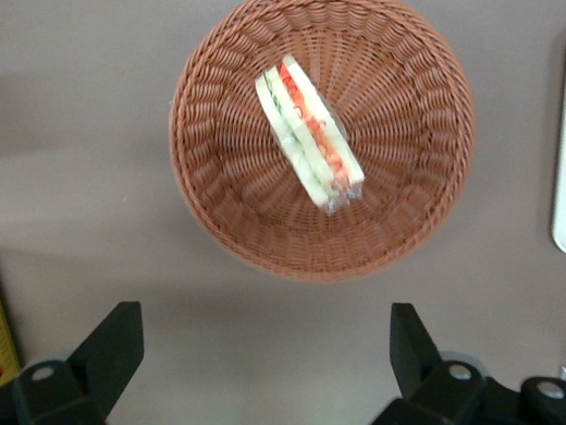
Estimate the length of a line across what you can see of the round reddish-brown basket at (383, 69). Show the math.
Physical span ≈ 28.6 cm
Edge pixels: (170, 131), (472, 131)
Span in the image = 472 - 170 = 302 px
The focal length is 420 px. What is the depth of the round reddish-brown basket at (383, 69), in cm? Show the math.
Depth = focal length × physical span / span in the image = 420 × 28.6 / 302 = 39.8 cm
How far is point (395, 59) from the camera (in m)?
0.422
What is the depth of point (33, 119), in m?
0.452
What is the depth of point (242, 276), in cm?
50.6
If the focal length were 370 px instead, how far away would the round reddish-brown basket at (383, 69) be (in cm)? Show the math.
Depth = focal length × physical span / span in the image = 370 × 28.6 / 302 = 35.0 cm
